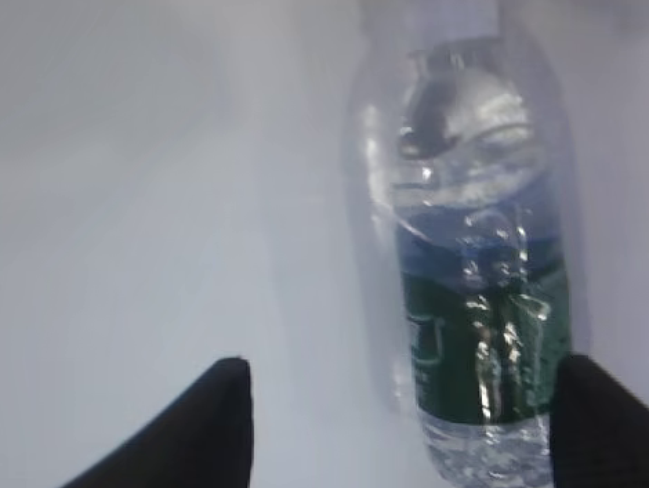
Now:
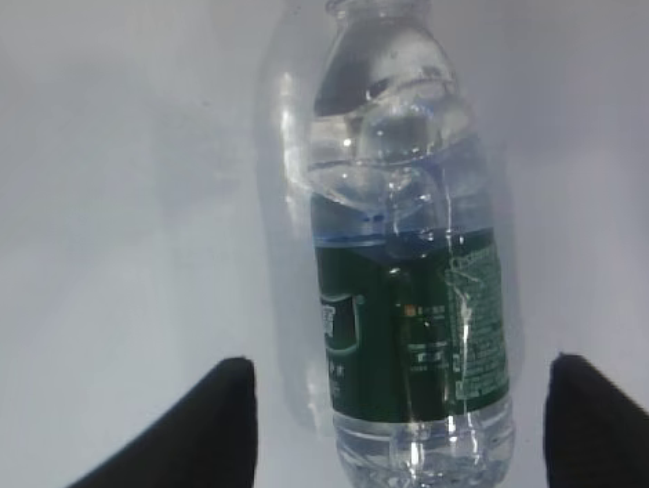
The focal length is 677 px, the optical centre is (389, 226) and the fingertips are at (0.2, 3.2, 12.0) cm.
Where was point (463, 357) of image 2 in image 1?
[533, 370]
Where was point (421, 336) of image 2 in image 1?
[496, 353]
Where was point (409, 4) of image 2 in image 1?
[485, 52]
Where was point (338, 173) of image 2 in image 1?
[420, 212]
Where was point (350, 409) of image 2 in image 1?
[433, 410]
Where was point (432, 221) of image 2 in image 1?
[506, 255]
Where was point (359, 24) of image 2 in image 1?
[437, 74]
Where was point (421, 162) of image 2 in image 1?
[495, 203]
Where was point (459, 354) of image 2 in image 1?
[530, 367]
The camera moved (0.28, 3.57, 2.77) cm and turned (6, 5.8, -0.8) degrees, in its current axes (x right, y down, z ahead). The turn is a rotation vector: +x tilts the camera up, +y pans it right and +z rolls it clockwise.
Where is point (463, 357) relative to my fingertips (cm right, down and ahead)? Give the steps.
In image 1: (533, 370)
Lens distortion: small
Corrected for the turn = (533, 370) rotated by (-6, -5.8, 0.8) degrees = (463, 445)
Shift in y = 445 − 357 = 88 px
Pixels from centre = 445 − 226 = 219 px
Depth = (focal length × move down − pixels from centre × move ahead) ÷ shift = (677 × 3.57 − 219 × 2.77) ÷ 88 = (2416.89 − 606.63) ÷ 88 = 1810.26 ÷ 88 = 20.6 cm
Right of the camera = (x − centre x) × depth ÷ focal length = (463 − 389) × 20.6 ÷ 677 = 2.3 cm
Down from the camera = (y − centre y) × depth ÷ focal length = (357 − 226) × 20.6 ÷ 677 = 4.0 cm
From the fingertips = (right, down, depth) − fingertips = (2.3, 4.0, 20.6) − (0.2, 3.2, 12.0) = (2.1, 0.8, 8.6) cm
Between the fingers? no
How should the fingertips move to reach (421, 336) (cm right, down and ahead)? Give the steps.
In image 1: (496, 353)
Lens distortion: small
Corrected for the turn = (496, 353) rotated by (-6, -5.8, 0.8) degrees = (426, 427)
Shift in y = 427 − 336 = 91 px
Pixels from centre = 427 − 226 = 201 px
Depth = (focal length × move down − pixels from centre × move ahead) ÷ shift = (677 × 3.57 − 201 × 2.77) ÷ 91 = (2416.89 − 556.77) ÷ 91 = 1860.12 ÷ 91 = 20.4 cm
Right of the camera = (x − centre x) × depth ÷ focal length = (421 − 389) × 20.4 ÷ 677 = 1.0 cm
Down from the camera = (y − centre y) × depth ÷ focal length = (336 − 226) × 20.4 ÷ 677 = 3.3 cm
From the fingertips = (right, down, depth) − fingertips = (1.0, 3.3, 20.4) − (0.2, 3.2, 12.0) = (0.8, 0.1, 8.4) cm
Between the fingers? no
